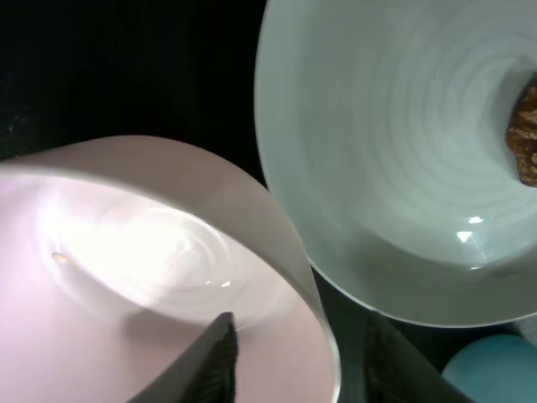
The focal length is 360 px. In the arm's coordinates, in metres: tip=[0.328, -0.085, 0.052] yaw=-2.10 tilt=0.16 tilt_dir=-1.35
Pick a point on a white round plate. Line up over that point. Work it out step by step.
White round plate: pixel (457, 247)
Spot straight below the gripper: (284, 237)
Gap right in the picture ≈ 0.077 m
Gap up in the picture ≈ -0.009 m
Picture right, in the arm's axes = (cos(yaw), sin(yaw)) = (cos(-2.10), sin(-2.10)) = (-0.505, -0.863)
Picture up, in the arm's axes = (-sin(yaw), cos(yaw)) = (0.863, -0.505)
Move = gap right * picture right + gap up * picture up = 0.077 * (-0.505, -0.863) + (-0.009) * (0.863, -0.505) = (-0.047, -0.062) m
New position = tip + move = (0.328, -0.085) + (-0.047, -0.062) = (0.281, -0.147) m
Distance to move = sqrt((-0.047)^2 + (-0.062)^2) = 0.078 m
Lined up already (within 0.02 m)? 0.078 >= 0.02, so no
